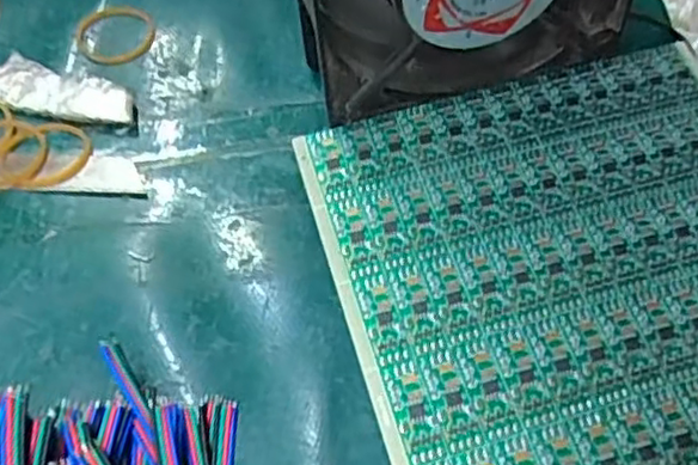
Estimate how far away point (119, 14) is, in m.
0.322
